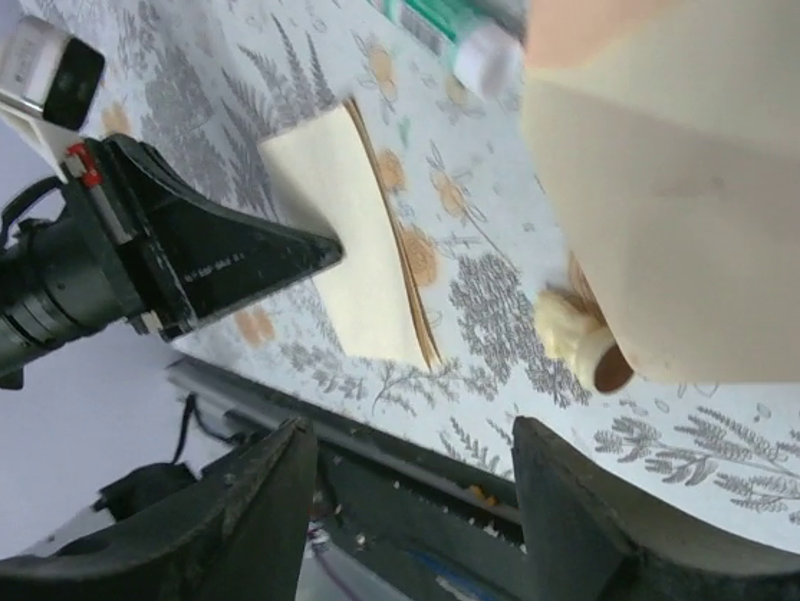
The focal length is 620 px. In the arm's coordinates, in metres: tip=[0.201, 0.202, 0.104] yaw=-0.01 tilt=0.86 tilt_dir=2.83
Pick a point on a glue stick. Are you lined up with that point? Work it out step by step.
Glue stick: at (463, 36)
Going straight down, the gripper lands at: (600, 310)
Gap right in the picture ≈ -0.064 m
Gap up in the picture ≈ 0.067 m
Picture right, in the arm's axes = (cos(yaw), sin(yaw)) = (cos(-0.01), sin(-0.01)) = (1.000, -0.010)
Picture up, in the arm's axes = (-sin(yaw), cos(yaw)) = (0.010, 1.000)
Move = gap right × picture right + gap up × picture up = -0.064 × (1.000, -0.010) + 0.067 × (0.010, 1.000) = (-0.063, 0.068) m
New position = tip + move = (0.201, 0.202) + (-0.063, 0.068) = (0.138, 0.270) m
Length of the move = √((-0.063)² + 0.068²) = 0.093 m
Lined up (within 0.02 m)? 0.093 ≥ 0.02, so no
